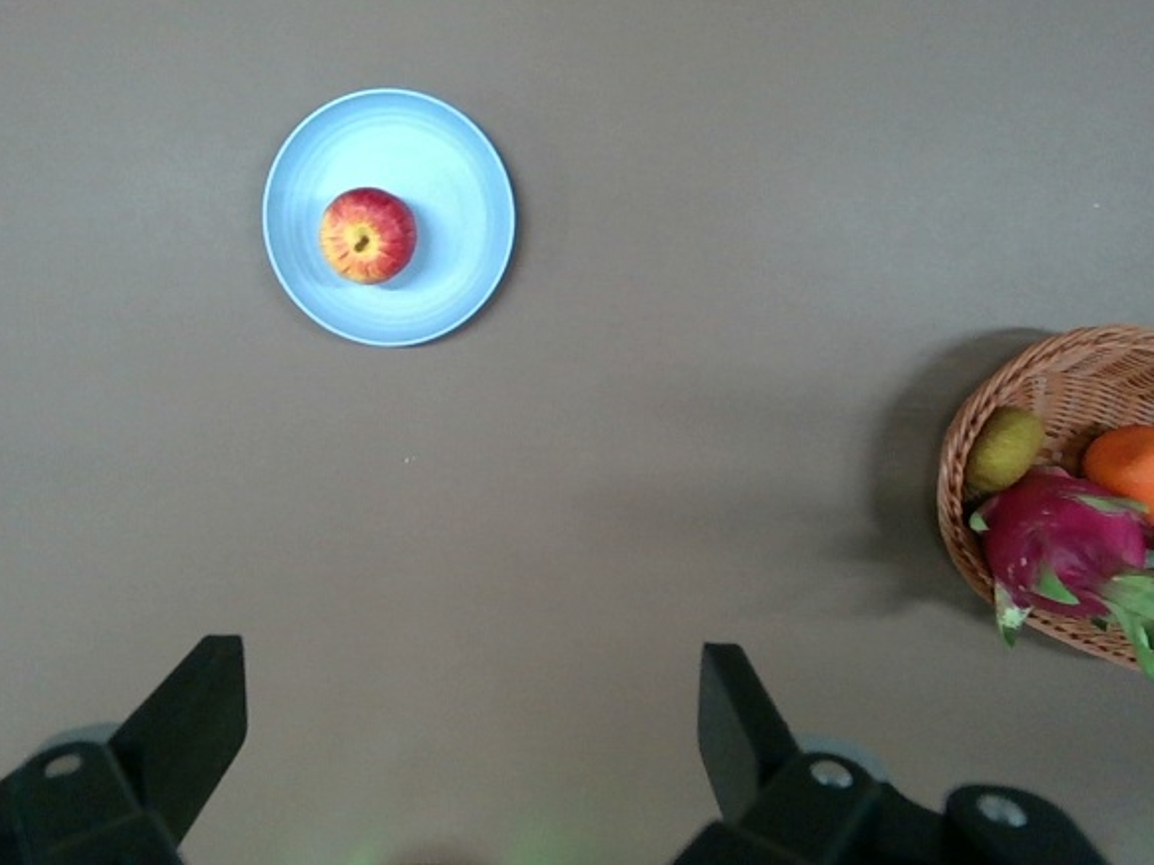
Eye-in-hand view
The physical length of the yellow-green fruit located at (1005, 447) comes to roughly 3 in.
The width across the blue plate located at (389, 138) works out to 8 in.
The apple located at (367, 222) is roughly 3 in across.
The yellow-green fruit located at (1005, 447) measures 2 in across.
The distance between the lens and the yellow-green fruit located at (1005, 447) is 23 in.
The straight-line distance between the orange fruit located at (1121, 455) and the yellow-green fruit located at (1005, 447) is 3 in.
